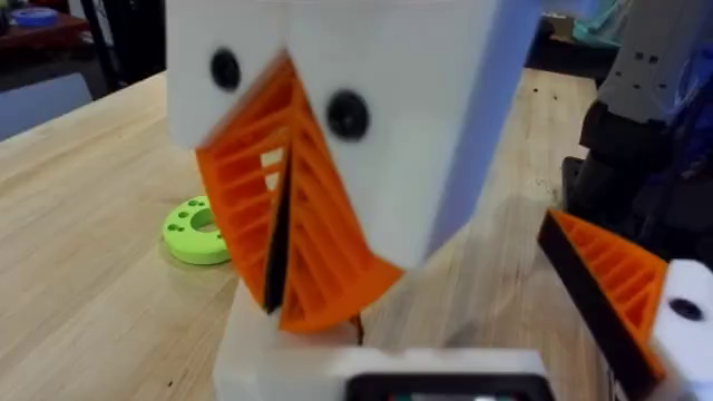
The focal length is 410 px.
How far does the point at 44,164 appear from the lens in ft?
1.631

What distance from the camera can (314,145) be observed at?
0.114m

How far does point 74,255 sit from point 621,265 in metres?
0.430

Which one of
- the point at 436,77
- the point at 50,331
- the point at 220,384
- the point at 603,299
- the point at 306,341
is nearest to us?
the point at 436,77

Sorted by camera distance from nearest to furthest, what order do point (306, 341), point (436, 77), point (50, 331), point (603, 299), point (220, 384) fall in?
point (436, 77), point (220, 384), point (306, 341), point (603, 299), point (50, 331)

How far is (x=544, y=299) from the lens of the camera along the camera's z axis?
37.1 cm

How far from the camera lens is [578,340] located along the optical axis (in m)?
0.338

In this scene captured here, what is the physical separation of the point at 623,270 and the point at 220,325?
0.282m

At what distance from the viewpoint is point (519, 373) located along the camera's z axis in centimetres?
9.3

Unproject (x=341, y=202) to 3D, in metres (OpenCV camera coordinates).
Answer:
(-0.003, -0.001, 0.111)

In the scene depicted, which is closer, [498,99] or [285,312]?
[498,99]

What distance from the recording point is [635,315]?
14.6 centimetres

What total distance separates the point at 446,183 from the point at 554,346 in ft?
1.002

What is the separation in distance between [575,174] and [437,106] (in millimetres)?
522

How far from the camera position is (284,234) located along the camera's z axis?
0.453 ft

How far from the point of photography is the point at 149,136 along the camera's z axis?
0.562 metres

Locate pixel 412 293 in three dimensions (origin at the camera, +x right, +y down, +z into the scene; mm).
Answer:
(54, 81, 367)

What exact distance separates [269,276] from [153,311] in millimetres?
243

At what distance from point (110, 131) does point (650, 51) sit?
2.070ft

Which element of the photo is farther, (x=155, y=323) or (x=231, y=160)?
(x=155, y=323)

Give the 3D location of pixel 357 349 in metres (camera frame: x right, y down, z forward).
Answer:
(0.001, 0.034, 0.096)

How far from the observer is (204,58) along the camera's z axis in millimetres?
118

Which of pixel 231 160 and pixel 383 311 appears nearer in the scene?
pixel 231 160
